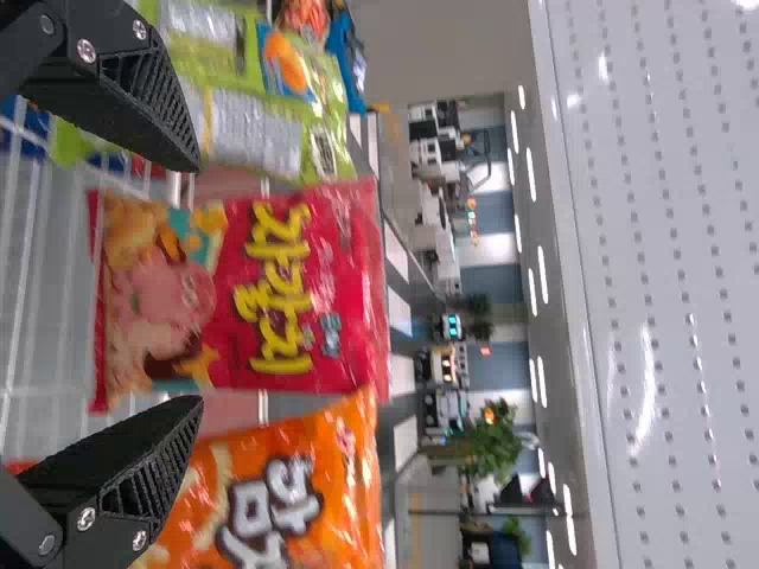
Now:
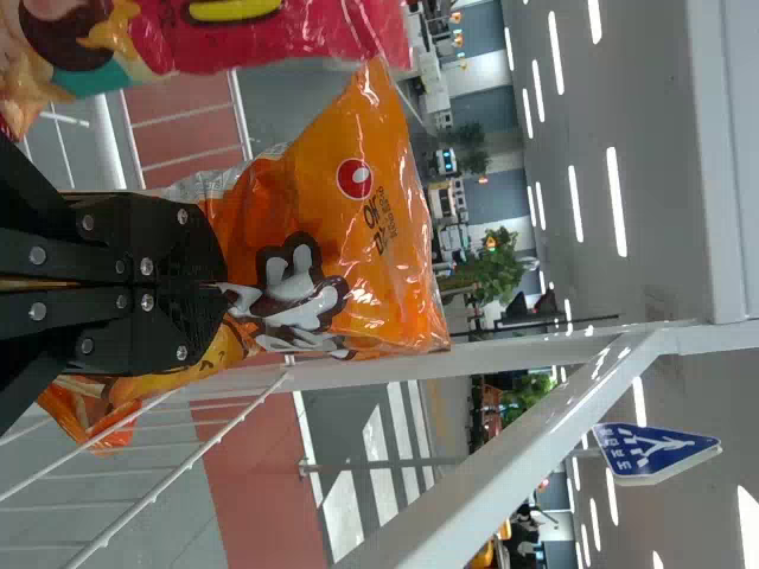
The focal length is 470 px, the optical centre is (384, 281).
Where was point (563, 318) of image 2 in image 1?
[562, 509]
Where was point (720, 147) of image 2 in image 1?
[605, 498]
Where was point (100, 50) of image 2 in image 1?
[186, 376]
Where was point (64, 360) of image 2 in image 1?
on the gripper
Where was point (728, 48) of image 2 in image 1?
[608, 427]
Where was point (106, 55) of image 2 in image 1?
[188, 377]
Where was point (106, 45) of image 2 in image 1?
[190, 372]
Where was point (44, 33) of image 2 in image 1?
[154, 364]
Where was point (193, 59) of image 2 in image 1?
[245, 387]
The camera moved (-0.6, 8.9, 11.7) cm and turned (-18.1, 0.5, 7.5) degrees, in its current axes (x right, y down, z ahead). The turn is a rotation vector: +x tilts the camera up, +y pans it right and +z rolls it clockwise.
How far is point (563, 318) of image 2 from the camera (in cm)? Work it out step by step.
Same point in image 1: (562, 509)
Lens distortion: small
Corrected for the turn = (562, 509) rotated by (18.1, -0.5, -7.5) degrees = (559, 323)
Shift in y = 323 - 318 = 5 px, too small to triangulate
Depth by eye ≈ 603.0 cm
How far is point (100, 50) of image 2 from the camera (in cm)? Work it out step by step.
Same point in image 1: (186, 376)
Lens distortion: small
Corrected for the turn = (186, 376) rotated by (18.1, -0.5, -7.5) degrees = (190, 251)
Shift in y = 251 - 50 = 201 px
Pixels from centre = 251 - 281 = -30 px
Depth = (focal length × move down - pixels from centre × move ahead) / shift = (470 × 8.9 - (-30) × 11.7) / 201 = (4183 - (-351)) / 201 = 4534 / 201 = 22.6 cm
